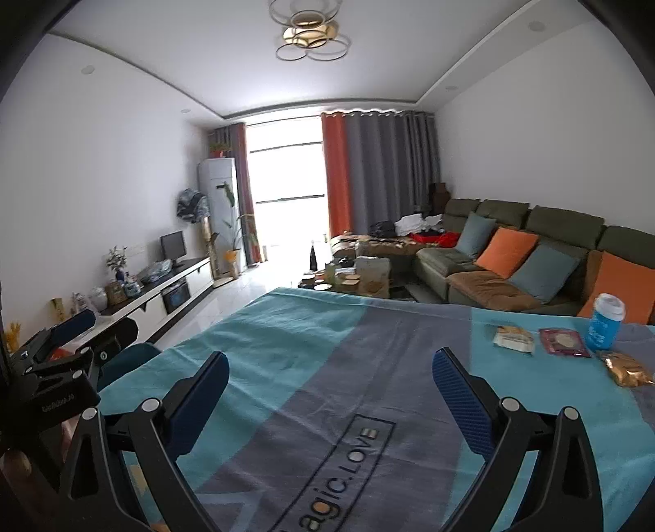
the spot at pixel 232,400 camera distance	0.7 ft
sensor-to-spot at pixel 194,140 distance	9.1 ft
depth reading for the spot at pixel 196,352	1.0 ft
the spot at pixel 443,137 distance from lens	9.2 ft
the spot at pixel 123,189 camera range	5.3 ft
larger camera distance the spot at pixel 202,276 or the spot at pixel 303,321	the spot at pixel 202,276
